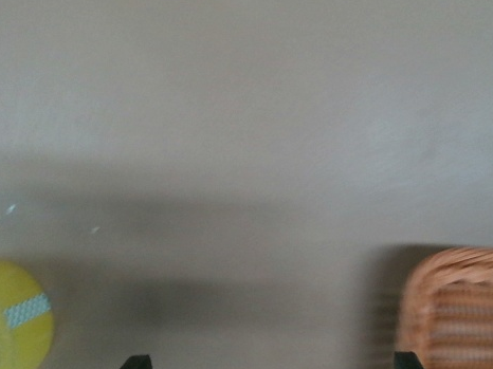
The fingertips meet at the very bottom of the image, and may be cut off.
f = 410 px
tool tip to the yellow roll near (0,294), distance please approx 22.5 cm
